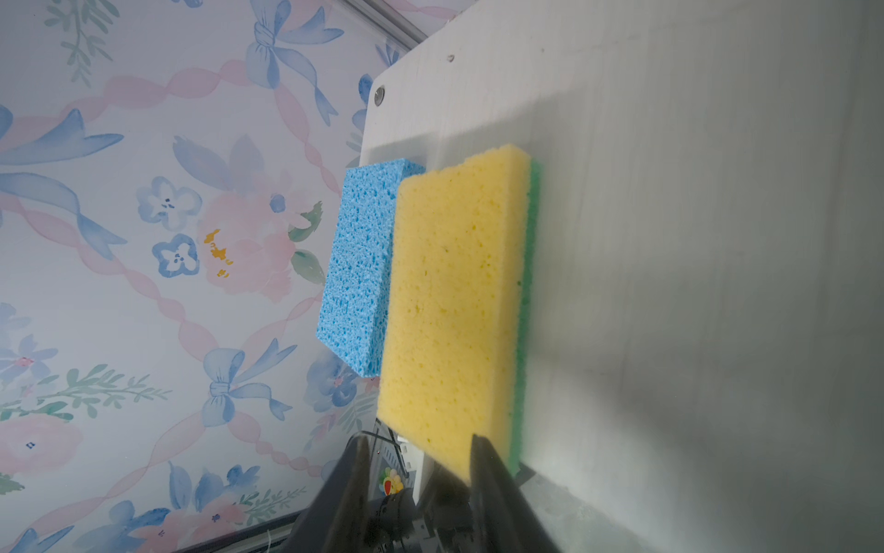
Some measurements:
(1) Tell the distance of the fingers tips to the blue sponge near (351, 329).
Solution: The blue sponge near (351, 329) is located 4.5 inches from the end effector's fingertips.
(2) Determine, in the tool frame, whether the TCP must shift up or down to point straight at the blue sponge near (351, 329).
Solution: For pointing at the blue sponge near (351, 329), the required vertical shift in the gripper's frame is down.
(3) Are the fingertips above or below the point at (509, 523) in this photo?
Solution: The fingertips appear above the point at (509, 523) in the photo.
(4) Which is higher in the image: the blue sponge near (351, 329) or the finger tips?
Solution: The blue sponge near (351, 329) is higher in the image.
